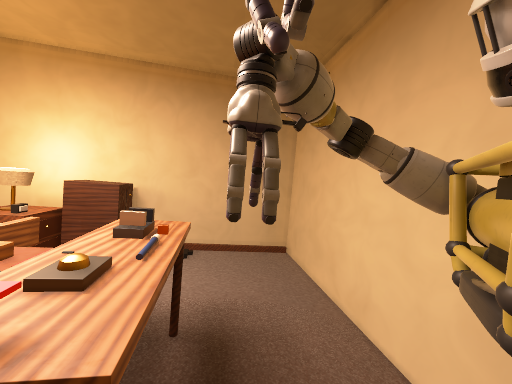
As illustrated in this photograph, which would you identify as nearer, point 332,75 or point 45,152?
point 332,75

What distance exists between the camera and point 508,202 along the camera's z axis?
1.539 feet

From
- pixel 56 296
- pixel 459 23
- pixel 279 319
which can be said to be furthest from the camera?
pixel 279 319

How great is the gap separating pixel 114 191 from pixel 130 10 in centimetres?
191.8

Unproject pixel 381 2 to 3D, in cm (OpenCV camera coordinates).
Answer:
(103.7, -156.5, 187.6)

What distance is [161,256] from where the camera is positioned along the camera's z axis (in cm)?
92.5

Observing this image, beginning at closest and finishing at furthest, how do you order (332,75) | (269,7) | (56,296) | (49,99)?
(269,7) → (56,296) → (332,75) → (49,99)

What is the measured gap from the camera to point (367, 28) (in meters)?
2.09

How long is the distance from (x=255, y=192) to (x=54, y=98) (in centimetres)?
389.8

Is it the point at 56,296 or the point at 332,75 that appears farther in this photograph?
the point at 332,75

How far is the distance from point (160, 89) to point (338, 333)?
3.64 m

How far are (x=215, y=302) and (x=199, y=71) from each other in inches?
123.28

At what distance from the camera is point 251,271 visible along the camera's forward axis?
2.86 m

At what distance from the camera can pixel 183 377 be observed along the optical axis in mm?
1287

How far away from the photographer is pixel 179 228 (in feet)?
4.67

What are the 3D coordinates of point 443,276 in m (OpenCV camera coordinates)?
(1.029, 0.464, 1.246)

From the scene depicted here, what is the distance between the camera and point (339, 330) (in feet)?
6.02

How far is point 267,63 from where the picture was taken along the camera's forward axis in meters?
0.45

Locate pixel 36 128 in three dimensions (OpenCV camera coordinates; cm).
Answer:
(-295.8, -85.6, 306.1)

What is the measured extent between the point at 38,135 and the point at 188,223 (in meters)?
3.04

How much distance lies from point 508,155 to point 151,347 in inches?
74.66

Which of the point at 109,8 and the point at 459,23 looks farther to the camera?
the point at 109,8

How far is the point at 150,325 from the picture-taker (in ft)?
5.57
